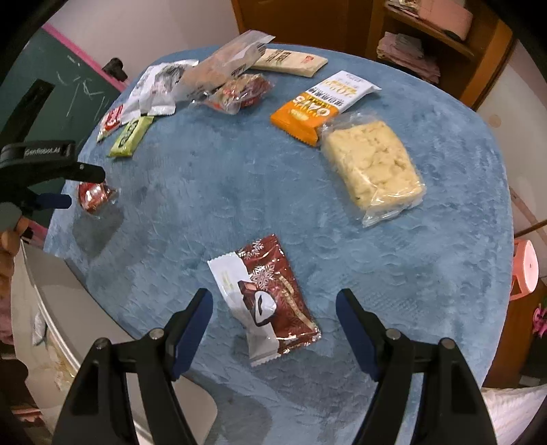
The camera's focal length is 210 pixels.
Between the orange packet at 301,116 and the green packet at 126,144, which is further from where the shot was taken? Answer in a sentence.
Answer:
In this photo, of the green packet at 126,144 and the orange packet at 301,116, the more distant one is the green packet.
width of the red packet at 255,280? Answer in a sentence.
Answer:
The span of the red packet at 255,280 from edge to edge is 49 millimetres.
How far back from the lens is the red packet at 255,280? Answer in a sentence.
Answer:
The camera is separated from the red packet at 255,280 by 140 millimetres.
